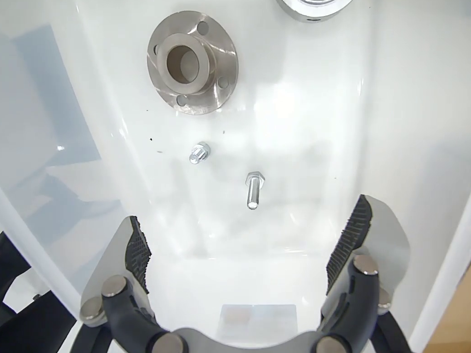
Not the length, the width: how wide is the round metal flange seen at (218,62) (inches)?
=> about 2.2 inches
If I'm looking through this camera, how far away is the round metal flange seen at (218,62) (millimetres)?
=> about 129 millimetres
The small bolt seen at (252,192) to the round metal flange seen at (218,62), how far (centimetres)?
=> about 8.7 centimetres
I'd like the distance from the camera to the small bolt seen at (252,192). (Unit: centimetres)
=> about 16.7 centimetres
